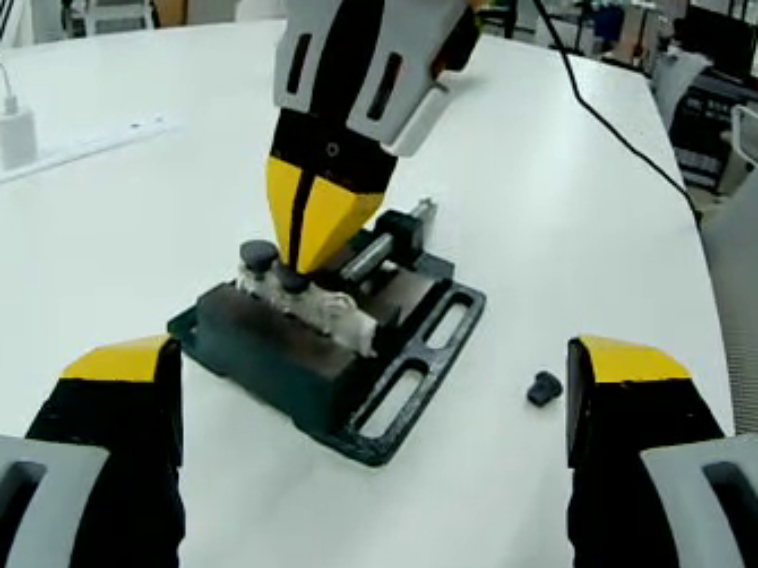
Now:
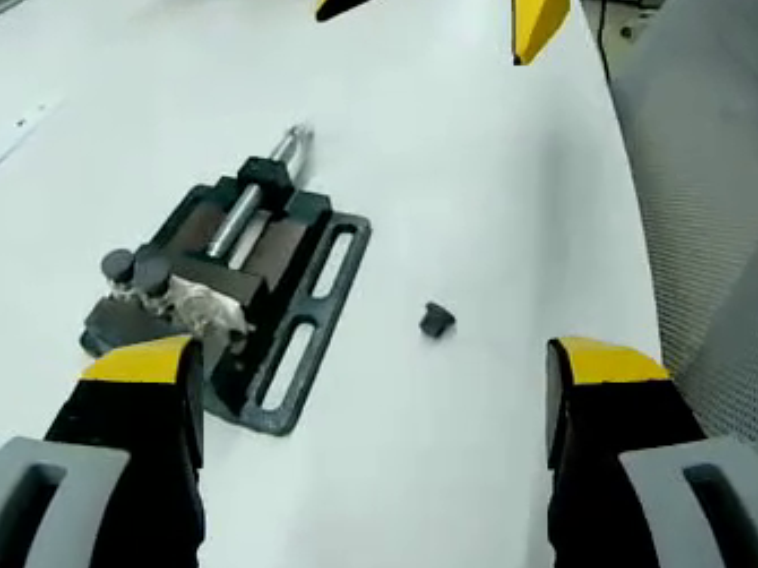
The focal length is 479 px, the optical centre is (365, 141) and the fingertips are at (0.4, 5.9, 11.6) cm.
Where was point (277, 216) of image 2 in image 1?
[405, 268]
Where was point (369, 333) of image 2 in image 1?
[474, 392]
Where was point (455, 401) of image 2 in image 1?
[549, 464]
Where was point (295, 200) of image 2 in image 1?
[423, 260]
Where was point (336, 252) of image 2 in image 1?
[451, 316]
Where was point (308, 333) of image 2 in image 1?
[417, 378]
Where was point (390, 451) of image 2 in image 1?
[482, 498]
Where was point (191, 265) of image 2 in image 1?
[326, 281]
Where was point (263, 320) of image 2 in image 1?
[383, 350]
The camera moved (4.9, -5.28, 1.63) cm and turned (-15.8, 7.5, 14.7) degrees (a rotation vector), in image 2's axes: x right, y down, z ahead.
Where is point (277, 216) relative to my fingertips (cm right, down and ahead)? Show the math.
Match in image 1: (405, 268)
Lens distortion: small
Without the rotation = (405, 268) rotated by (15.8, -7.5, -14.7) degrees = (355, 128)
Shift in y = 128 - 216 = -88 px
Pixels from centre = 128 - 141 = -13 px
Depth = (focal length * move down - pixels from centre * move ahead) / shift = (479 * (-5.28) - (-13) * 1.63) / (-88) = (-2529.12 - (-21.19)) / (-88) = -2507.93 / (-88) = 28.5 cm
Right of the camera = (x - centre x) * depth / focal length = (277 - 365) * 28.5 / 479 = -5.2 cm
Down from the camera = (y - centre y) * depth / focal length = (216 - 141) * 28.5 / 479 = 4.5 cm
Offset = (right, down, depth) - fingertips = (-5.2, 4.5, 28.5) - (0.4, 5.9, 11.6) = (-5.6, -1.4, 16.9) cm
Between the fingers? no
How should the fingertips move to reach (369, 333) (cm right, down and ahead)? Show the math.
Match in image 1: (474, 392)
Lens distortion: too large to triangulate
Estimated depth: about 24.5 cm
Right of the camera: about 0.3 cm
Down from the camera: about 10.4 cm
Offset = (right, down, depth) - fingertips = (0.3, 10.4, 24.5) - (0.4, 5.9, 11.6) = (-0.1, 4.5, 12.9) cm
Between the fingers? no
